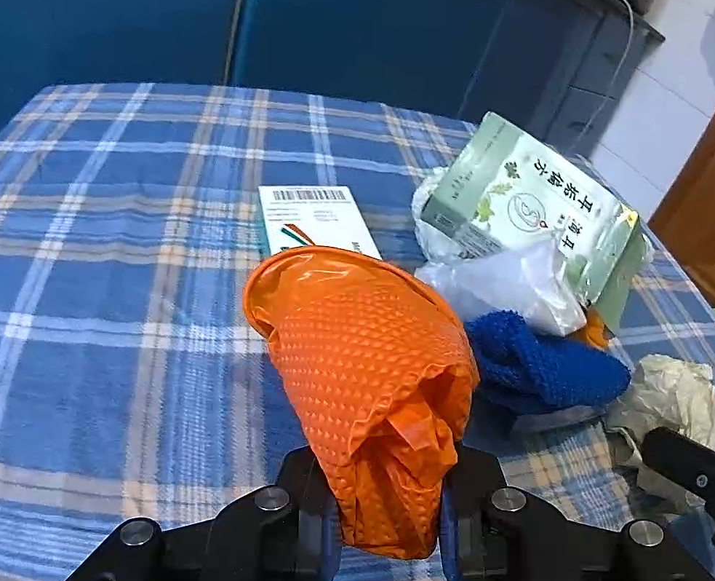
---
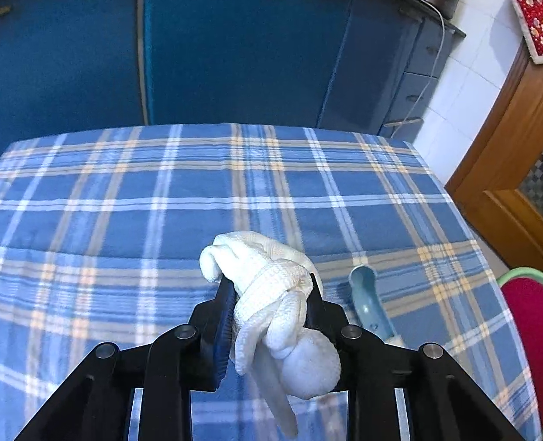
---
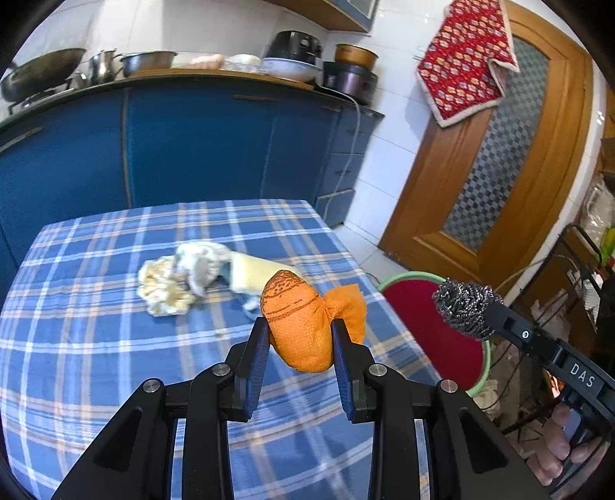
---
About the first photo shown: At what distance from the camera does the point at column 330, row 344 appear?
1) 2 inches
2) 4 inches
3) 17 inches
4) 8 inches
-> 2)
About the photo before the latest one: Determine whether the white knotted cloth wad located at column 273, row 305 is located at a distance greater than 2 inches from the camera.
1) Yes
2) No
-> 1)
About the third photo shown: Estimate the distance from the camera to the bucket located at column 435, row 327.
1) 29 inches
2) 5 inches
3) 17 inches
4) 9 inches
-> 3)
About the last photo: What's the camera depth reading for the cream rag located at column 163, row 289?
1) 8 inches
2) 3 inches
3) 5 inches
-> 1)
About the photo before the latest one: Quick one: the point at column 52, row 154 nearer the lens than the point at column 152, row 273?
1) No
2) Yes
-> 1)
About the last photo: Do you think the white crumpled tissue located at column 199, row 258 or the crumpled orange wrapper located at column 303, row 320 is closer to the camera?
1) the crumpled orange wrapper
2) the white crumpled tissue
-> 1)
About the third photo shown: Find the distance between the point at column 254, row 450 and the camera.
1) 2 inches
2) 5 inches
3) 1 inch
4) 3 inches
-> 2)
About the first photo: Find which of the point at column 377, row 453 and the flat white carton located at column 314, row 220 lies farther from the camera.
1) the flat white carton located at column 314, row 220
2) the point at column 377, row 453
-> 1)
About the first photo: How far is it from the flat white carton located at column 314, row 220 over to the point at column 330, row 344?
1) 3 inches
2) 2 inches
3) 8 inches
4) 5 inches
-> 4)
